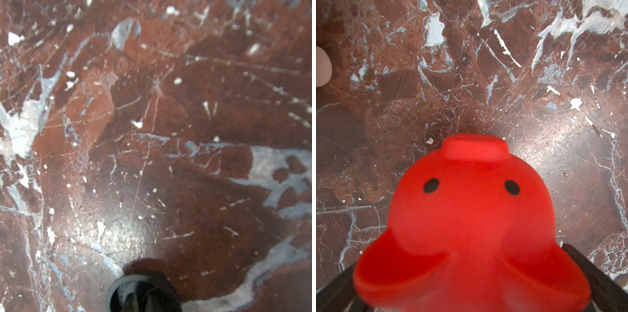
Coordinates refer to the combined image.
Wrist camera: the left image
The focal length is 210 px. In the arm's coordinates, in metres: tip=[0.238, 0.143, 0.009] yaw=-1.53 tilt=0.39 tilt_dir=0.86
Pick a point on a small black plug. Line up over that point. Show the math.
Small black plug: pixel (170, 306)
Going straight down, the gripper lands at: (141, 300)
Error right in the picture ≈ 0.014 m
Error up in the picture ≈ 0.000 m
Picture right, in the arm's axes = (cos(yaw), sin(yaw)) = (cos(-1.53), sin(-1.53)) = (0.041, -0.999)
Picture up, in the arm's axes = (-sin(yaw), cos(yaw)) = (0.999, 0.041)
Move = error right × picture right + error up × picture up = 0.014 × (0.041, -0.999) + 0.000 × (0.999, 0.041) = (0.001, -0.014) m
Goal = tip + move = (0.238, 0.143) + (0.001, -0.014) = (0.239, 0.129) m
Distance to move = √(0.001² + (-0.014)²) = 0.014 m
Lined up to begin with (within 0.02 m)? 0.014 < 0.02, so yes
